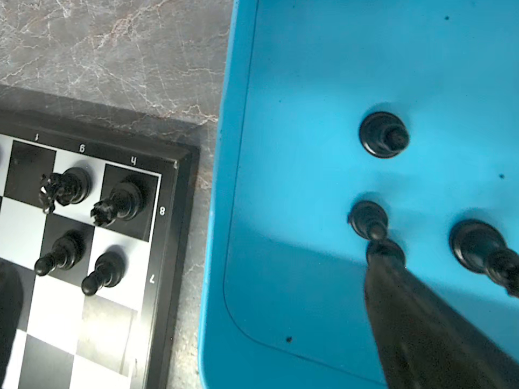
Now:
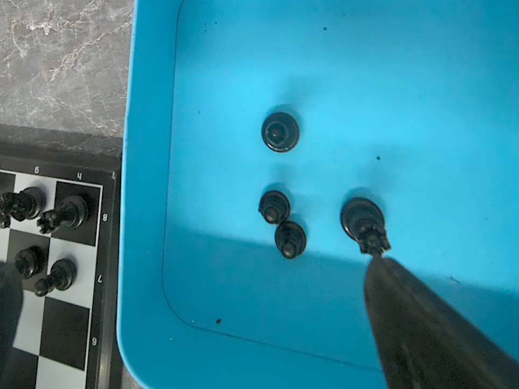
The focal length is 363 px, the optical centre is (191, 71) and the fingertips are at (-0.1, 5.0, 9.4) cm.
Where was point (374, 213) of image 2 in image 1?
[499, 241]
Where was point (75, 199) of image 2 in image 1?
[129, 187]
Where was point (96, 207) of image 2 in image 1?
[152, 199]
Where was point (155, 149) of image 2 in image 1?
[232, 139]
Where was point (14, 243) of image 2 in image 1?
[51, 229]
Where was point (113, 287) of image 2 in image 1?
[168, 290]
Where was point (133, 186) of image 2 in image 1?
[220, 186]
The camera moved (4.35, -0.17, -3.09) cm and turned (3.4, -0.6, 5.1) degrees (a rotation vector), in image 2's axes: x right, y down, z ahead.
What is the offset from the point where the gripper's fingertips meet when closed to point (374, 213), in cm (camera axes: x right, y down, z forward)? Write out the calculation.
Match in image 1: (499, 241)
Lens distortion: small
Without the rotation = (499, 241) rotated by (-3.4, 0.6, -5.1) degrees = (530, 240)
Parallax in x = 530 − 374 = 156 px
Pixels from centre = 530 − 191 = 339 px
Depth = (focal length × move right − pixels from centre × move ahead) / parallax = (363 × 4.35 − 339 × (-3.09)) / 156 = (1579.05 − (-1047.51)) / 156 = 2626.56 / 156 = 16.8 cm
Right of the camera ≈ 8.5 cm
Down from the camera ≈ 6.2 cm
From the fingertips = (right, down, depth) − fingertips = (8.5, 6.2, 16.8) − (-0.1, 5.0, 9.4) = (8.6, 1.2, 7.4) cm
Would the fingertips close on that exact spot? no
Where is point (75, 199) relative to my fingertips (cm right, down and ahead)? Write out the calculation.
Match in image 1: (129, 187)
Lens distortion: small
Without the rotation = (129, 187) rotated by (-3.4, 0.6, -5.1) degrees = (143, 216)
Parallax in x = 143 − 75 = 68 px
Pixels from centre = 143 − 191 = -48 px
Depth = (focal length × move right − pixels from centre × move ahead) / parallax = (363 × 4.35 − (-48) × (-3.09)) / 68 = (1579.05 − 148.32) / 68 = 1430.73 / 68 = 21.0 cm
Right of the camera ≈ -6.7 cm
Down from the camera ≈ 7.0 cm
From the fingertips = (right, down, depth) − fingertips = (-6.7, 7.0, 21.0) − (-0.1, 5.0, 9.4) = (-6.6, 2.0, 11.6) cm
Would the fingertips close on that exact spot? no
